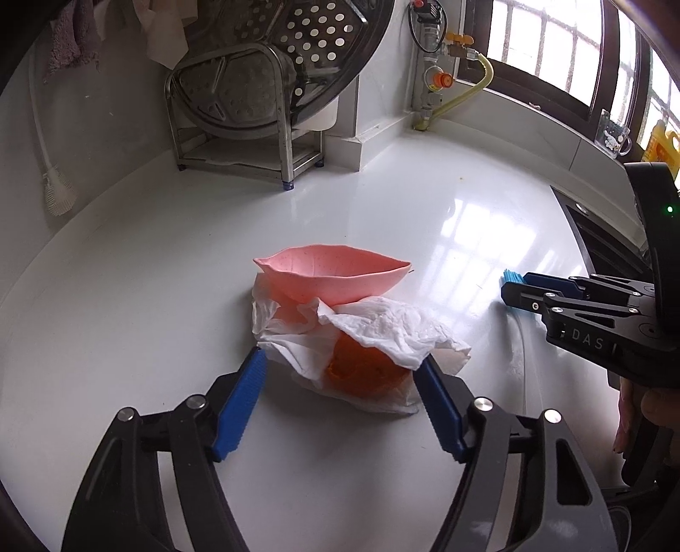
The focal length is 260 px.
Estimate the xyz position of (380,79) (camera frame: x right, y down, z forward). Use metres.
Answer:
(0.057, -0.287, 0.277)

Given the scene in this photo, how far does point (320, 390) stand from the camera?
123 millimetres

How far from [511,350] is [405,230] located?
13.7cm

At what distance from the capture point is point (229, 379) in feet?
0.282

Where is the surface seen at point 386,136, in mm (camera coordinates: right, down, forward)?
(72, -231, 353)

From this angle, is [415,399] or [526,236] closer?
[415,399]

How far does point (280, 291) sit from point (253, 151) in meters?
0.241

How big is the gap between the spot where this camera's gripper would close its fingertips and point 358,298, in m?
0.030

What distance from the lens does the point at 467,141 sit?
1.490 feet

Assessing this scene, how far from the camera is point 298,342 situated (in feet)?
0.411

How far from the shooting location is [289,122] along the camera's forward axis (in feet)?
0.699

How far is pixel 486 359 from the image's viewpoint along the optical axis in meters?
0.146

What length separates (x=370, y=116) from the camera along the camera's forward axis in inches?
11.80

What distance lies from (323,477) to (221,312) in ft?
0.397

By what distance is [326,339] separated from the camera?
0.123 meters

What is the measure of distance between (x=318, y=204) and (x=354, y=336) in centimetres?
17.7

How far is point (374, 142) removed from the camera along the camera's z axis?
316mm

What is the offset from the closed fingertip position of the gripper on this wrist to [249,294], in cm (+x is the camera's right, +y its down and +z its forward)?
(-6.3, -2.8, 4.3)

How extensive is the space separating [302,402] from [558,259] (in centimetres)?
30.4

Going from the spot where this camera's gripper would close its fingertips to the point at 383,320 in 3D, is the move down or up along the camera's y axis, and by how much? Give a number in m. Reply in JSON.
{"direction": "up", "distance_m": 0.019}

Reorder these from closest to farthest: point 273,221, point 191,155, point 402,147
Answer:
1. point 273,221
2. point 191,155
3. point 402,147

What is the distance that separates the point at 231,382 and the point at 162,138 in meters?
0.384

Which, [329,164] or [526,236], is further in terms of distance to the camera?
[329,164]

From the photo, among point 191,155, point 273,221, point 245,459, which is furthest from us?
point 191,155

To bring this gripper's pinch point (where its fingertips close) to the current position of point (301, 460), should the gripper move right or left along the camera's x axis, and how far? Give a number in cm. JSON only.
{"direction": "left", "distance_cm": 1.9}

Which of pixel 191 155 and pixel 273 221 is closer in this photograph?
pixel 273 221

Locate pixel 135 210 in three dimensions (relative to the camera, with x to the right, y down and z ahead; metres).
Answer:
(-0.265, -0.096, 0.251)
